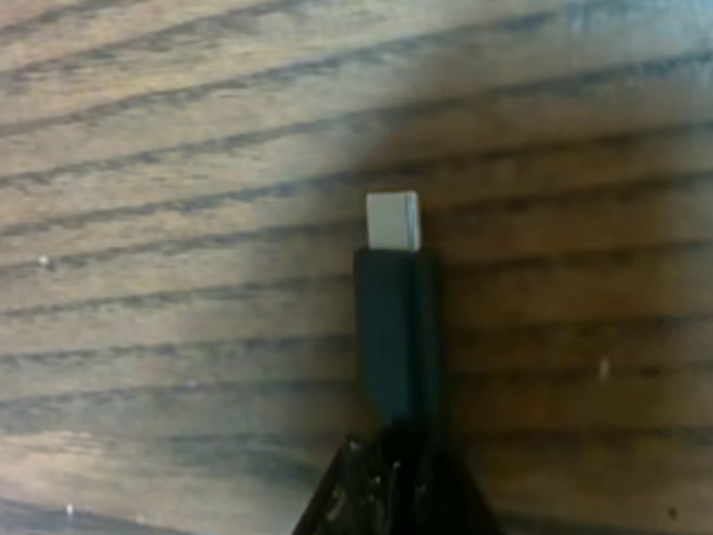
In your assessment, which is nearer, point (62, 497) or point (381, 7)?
point (381, 7)

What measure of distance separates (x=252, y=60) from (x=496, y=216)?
0.04 metres

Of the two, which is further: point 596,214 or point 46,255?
point 46,255

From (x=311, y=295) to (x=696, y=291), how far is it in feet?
0.16

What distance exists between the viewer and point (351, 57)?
0.10m

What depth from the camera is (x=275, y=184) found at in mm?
102

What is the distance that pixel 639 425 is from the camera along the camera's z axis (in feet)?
0.30

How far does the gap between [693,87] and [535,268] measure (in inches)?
1.15

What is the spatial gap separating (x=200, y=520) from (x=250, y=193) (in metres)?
0.05

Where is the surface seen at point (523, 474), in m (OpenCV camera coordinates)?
(0.022, 0.027, 0.097)

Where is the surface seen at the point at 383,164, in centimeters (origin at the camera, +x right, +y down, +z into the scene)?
(0.4, -1.4, 9.7)

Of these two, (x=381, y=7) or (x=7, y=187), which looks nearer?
(x=381, y=7)

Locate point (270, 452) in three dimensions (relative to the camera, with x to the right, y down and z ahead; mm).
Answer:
(-12, 26, 108)

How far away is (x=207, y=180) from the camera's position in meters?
0.10

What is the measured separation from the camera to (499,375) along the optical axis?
0.10m

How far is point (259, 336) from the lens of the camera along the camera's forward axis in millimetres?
106

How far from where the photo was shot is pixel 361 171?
9.8cm

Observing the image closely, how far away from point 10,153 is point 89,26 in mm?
23

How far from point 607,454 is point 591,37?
0.173 ft

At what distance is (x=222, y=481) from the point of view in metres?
0.11

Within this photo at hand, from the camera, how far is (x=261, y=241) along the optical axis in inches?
4.07
